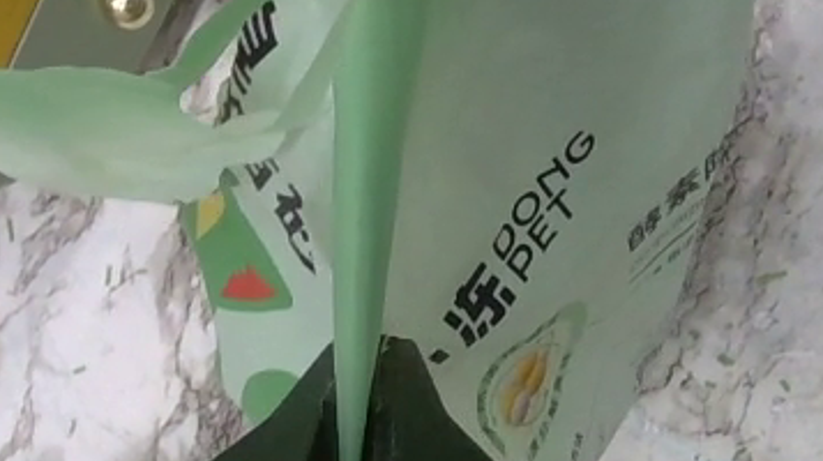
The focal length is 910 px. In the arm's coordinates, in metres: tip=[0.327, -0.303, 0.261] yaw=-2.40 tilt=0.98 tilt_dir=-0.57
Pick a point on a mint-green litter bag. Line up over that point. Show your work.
Mint-green litter bag: pixel (457, 169)
Going straight down, the gripper lands at: (424, 348)
Gap right in the image: about 0.012 m
Gap up in the image: about 0.032 m
Image right, in the arm's axes = (cos(yaw), sin(yaw)) = (cos(-2.40), sin(-2.40)) = (-0.737, -0.675)
Image up, in the arm's axes = (-sin(yaw), cos(yaw)) = (0.675, -0.737)
Move = gap right * image right + gap up * image up = 0.012 * (-0.737, -0.675) + 0.032 * (0.675, -0.737) = (0.013, -0.032) m
Goal = tip + move = (0.327, -0.303) + (0.013, -0.032) = (0.340, -0.335) m
Length of the move = sqrt(0.013^2 + (-0.032)^2) = 0.035 m
Lined up to begin with (within 0.02 m)? 0.035 >= 0.02, so no
